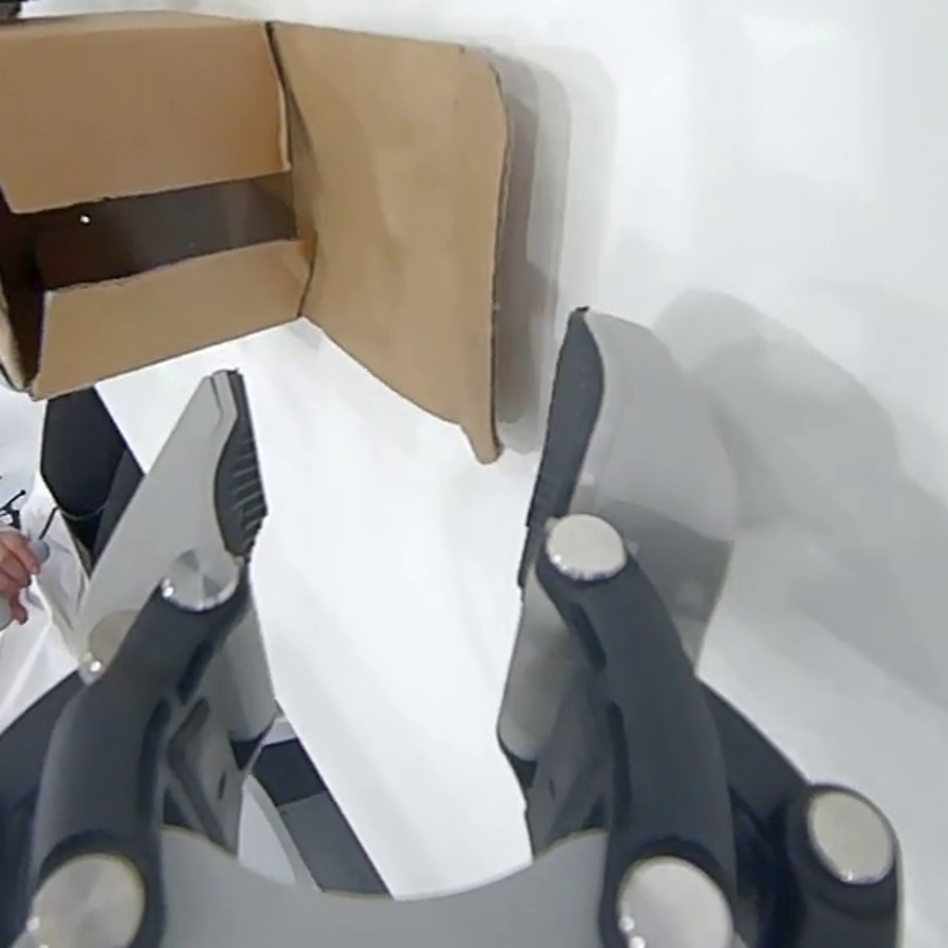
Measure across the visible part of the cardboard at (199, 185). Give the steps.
True span ≈ 8.1 cm
Edges: (179, 353), (220, 18)
Span in the image = √((220 - 179)² + (353 - 18)²) = 337 px
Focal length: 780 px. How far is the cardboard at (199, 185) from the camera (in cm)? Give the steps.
Distance = focal length · true span / span in the image = 780 · 8.1 / 337 = 18.7 cm
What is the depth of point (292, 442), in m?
0.270
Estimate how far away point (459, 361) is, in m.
0.149
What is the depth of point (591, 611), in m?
0.080
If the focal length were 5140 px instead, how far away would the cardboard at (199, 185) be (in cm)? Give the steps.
Distance = focal length · true span / span in the image = 5140 · 8.1 / 337 = 123.5 cm
